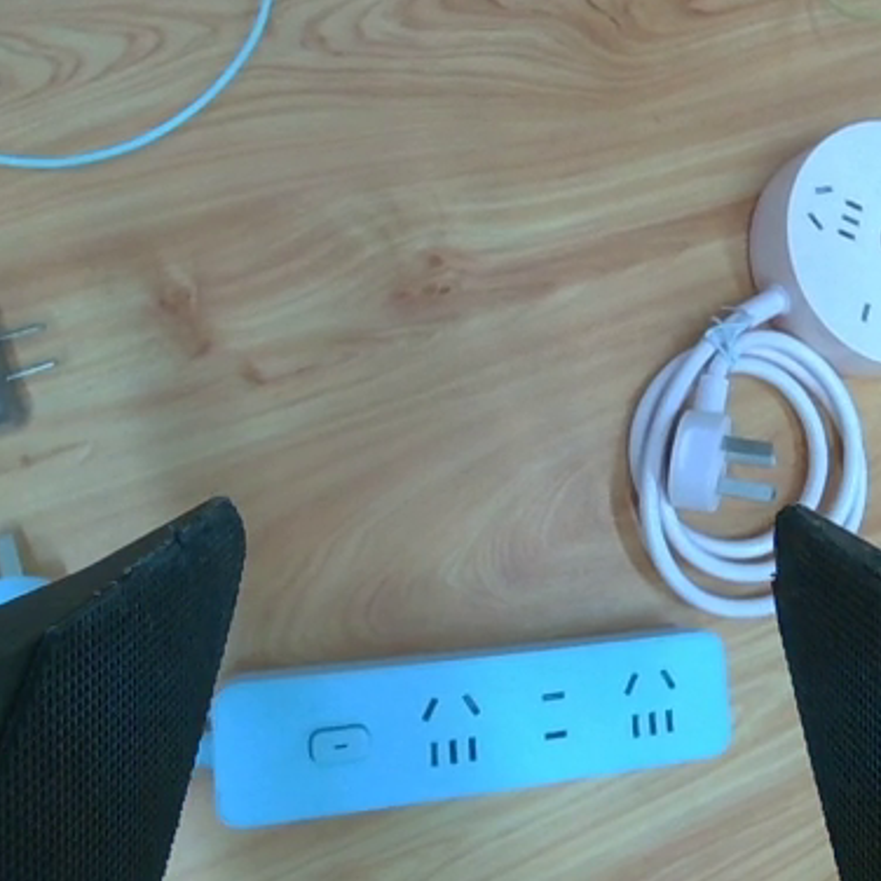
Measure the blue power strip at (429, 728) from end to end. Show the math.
True size ≈ 17.1 cm
Edges: (214, 755), (728, 691)
Apparent size = √((728 - 214)² + (755 - 691)²) = 518 px
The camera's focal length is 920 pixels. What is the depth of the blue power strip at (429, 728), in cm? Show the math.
Depth = focal length × true size / apparent size = 920 × 17.1 / 518 = 30.4 cm
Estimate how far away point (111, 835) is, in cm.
10.2
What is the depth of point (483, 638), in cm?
32.7
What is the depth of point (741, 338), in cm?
35.1
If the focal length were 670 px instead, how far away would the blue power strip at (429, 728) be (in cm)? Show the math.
Depth = focal length × true size / apparent size = 670 × 17.1 / 518 = 22.1 cm
